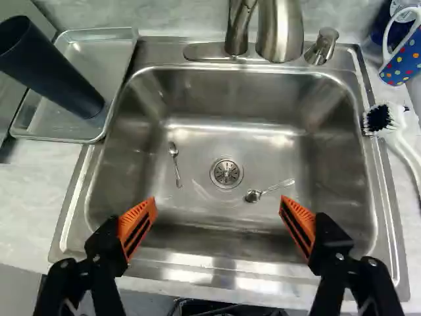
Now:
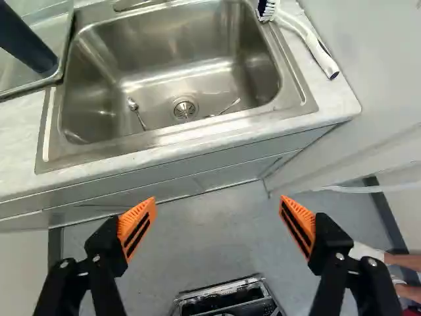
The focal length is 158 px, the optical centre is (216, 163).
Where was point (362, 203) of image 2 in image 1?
hidden
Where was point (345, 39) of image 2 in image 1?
out of view
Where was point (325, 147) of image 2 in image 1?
hidden
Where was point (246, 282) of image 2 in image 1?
out of view
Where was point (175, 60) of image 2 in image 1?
[232, 114]
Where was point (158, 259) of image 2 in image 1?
hidden
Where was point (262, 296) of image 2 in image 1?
out of view
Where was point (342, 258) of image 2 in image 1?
on the gripper
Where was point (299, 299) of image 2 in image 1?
out of view
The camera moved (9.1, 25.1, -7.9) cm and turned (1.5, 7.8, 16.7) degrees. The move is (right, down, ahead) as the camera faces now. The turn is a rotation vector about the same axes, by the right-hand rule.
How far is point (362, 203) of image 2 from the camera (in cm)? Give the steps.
Match in image 1: hidden, so can't triangulate
Depth by eye ~ 112.8 cm
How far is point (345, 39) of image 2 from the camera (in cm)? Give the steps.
Match in image 1: out of view, so can't triangulate
Depth by eye ~ 33.5 cm
